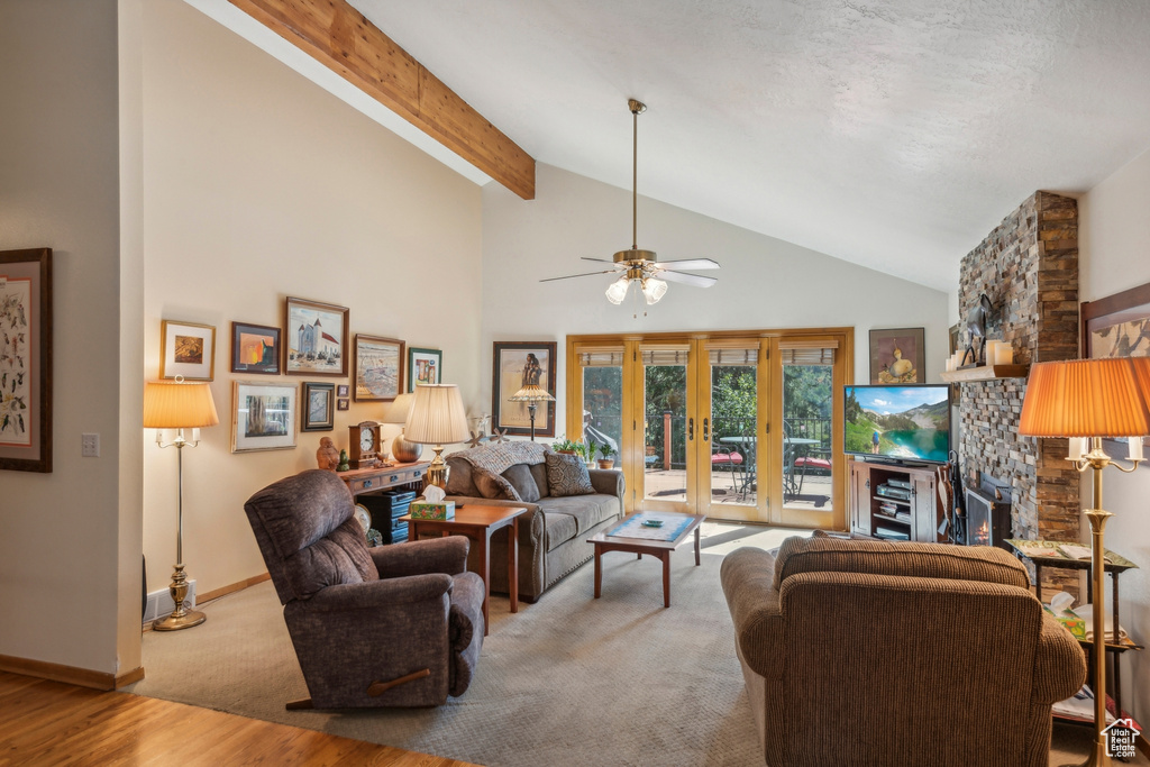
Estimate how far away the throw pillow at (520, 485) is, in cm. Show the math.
Endpoints: (511, 466), (539, 500)
Physical span ≈ 34.9 cm
Span in pixels = √((539 − 511)² + (500 − 466)²) = 44 px
Focal length ≈ 650 px
Distance from the camera = focal length × physical span / span in pixels = 650 × 34.9 / 44 = 515.6 cm
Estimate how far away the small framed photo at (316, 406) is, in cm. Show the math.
Endpoints: (318, 381), (318, 430)
Physical span ≈ 38.7 cm
Span in pixels = 430 − 381 = 49 px
Distance from the camera = focal length × physical span / span in pixels = 650 × 38.7 / 49 = 513.4 cm
